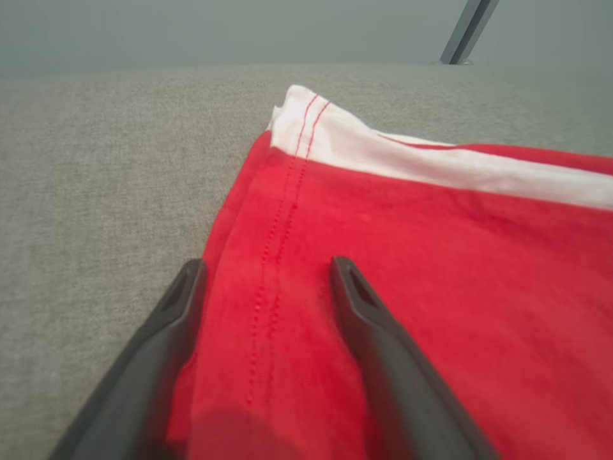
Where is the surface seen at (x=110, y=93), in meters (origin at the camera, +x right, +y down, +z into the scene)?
(-0.100, -0.070, 0.151)

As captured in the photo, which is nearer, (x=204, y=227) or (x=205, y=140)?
(x=204, y=227)

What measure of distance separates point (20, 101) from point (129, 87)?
5.1 cm

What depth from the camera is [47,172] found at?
0.110 metres

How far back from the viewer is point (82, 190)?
107 millimetres

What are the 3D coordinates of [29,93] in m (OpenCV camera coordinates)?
(-0.139, -0.069, 0.141)

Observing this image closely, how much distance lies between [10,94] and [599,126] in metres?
0.364

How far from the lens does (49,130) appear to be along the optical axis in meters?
0.125

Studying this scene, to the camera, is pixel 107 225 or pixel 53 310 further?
pixel 107 225

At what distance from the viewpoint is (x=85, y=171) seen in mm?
113

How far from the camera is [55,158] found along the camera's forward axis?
11.5cm

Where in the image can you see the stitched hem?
(275,255)

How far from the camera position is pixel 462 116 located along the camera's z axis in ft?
0.638

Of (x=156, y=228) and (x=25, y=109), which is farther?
(x=25, y=109)

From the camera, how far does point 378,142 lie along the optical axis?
0.140 m

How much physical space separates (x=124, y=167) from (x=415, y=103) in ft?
0.539

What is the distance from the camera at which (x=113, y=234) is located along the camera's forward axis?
0.321 feet

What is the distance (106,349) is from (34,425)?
0.022 m
